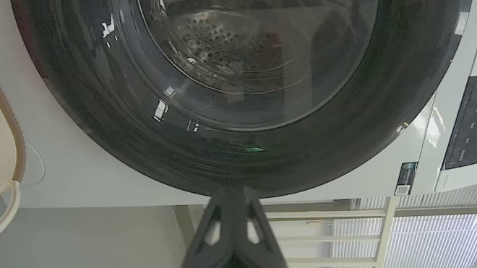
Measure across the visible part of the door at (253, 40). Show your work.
Real span ≈ 45.7 cm
Endpoints: (23, 40), (453, 40)
Span in pixels = 453 - 23 = 430 px
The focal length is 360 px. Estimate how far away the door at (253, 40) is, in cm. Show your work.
Distance from the camera = focal length · real span / span in pixels = 360 · 45.7 / 430 = 38.3 cm
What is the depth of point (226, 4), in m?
0.439
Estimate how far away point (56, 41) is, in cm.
38.9
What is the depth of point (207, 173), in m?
0.477
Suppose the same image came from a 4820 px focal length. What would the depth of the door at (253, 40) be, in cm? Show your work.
Distance from the camera = focal length · real span / span in pixels = 4820 · 45.7 / 430 = 512.3 cm
